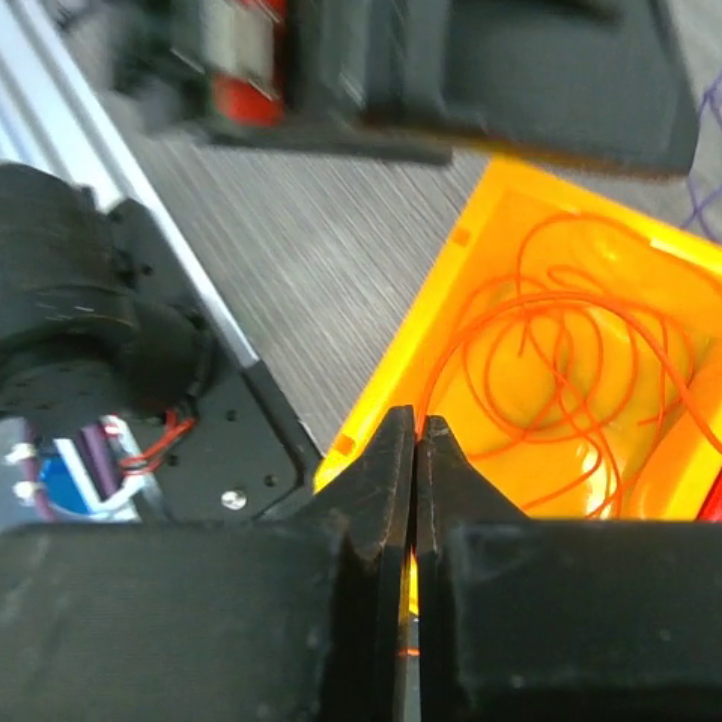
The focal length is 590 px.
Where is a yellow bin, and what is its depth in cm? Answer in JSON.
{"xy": [533, 226], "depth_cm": 23.9}
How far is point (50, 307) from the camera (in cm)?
19.2
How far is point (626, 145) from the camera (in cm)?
10.5
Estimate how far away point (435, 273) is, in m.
0.22
